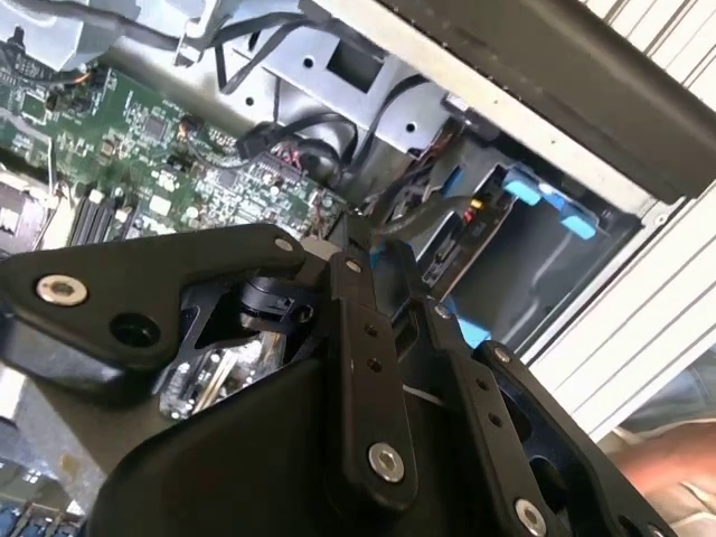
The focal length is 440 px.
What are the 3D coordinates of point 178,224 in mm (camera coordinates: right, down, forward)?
(-136, -33, 337)

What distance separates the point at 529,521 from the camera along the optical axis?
2.52 inches

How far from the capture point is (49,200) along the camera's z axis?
32.1 cm

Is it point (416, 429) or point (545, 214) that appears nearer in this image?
point (416, 429)

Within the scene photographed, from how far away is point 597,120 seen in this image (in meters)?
0.16

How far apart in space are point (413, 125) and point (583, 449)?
0.18 metres

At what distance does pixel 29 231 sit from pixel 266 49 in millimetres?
251

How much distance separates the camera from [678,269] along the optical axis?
0.39 m

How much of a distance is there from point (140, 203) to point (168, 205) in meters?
0.02

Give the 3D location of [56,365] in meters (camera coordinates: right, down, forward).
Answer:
(-0.043, 0.014, 0.062)

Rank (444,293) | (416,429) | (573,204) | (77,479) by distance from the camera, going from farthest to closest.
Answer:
(444,293), (573,204), (416,429), (77,479)

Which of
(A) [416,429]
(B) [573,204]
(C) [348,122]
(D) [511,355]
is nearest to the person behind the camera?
(A) [416,429]

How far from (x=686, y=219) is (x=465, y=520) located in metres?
0.41

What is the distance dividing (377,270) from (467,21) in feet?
0.29

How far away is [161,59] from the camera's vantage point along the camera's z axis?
296 mm

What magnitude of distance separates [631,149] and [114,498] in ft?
0.63

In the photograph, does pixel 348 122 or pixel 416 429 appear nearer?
pixel 416 429

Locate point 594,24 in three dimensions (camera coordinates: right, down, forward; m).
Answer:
(0.085, -0.087, 0.156)

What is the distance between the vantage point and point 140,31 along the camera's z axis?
6.97 inches

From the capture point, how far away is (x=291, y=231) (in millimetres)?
342

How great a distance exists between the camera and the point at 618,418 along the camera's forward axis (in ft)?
1.55

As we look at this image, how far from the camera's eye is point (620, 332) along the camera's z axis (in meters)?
0.42
